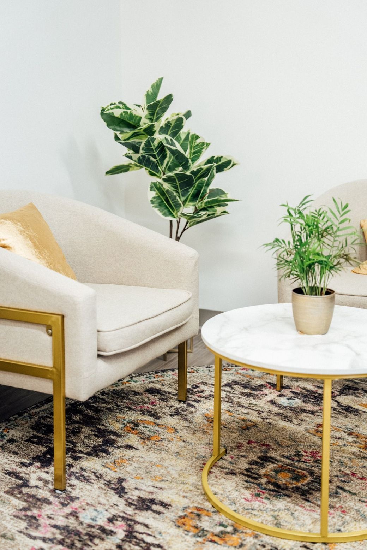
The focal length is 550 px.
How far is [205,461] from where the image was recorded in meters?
1.84

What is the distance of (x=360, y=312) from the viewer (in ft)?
6.33

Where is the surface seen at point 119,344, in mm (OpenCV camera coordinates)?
(-203, 220, 1763)

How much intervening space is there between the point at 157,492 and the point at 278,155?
2.43 meters

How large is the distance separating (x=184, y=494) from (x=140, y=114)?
77.4 inches

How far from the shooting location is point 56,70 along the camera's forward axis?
3.11 meters

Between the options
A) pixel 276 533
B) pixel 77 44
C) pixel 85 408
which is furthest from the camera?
pixel 77 44

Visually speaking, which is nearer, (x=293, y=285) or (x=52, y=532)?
(x=52, y=532)

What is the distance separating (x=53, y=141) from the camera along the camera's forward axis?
123 inches

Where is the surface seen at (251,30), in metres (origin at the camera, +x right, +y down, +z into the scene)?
(0.43, -1.52, 3.46)

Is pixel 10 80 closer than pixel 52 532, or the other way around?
pixel 52 532

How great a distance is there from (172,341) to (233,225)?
67.2 inches

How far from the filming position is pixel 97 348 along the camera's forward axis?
5.68 ft

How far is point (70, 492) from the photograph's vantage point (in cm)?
165

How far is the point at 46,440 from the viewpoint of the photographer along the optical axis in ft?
6.45

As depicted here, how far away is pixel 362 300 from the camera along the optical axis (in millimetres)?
2361

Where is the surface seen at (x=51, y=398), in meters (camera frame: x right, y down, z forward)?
(-0.57, 0.53, 2.38)

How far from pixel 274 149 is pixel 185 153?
2.76 ft

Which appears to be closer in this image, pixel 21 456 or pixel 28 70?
pixel 21 456

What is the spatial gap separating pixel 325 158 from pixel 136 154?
3.92 feet

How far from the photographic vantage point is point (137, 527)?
58.4 inches

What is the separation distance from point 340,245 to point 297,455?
53.7 inches

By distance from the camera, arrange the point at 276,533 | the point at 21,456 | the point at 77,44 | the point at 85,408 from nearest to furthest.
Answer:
the point at 276,533, the point at 21,456, the point at 85,408, the point at 77,44
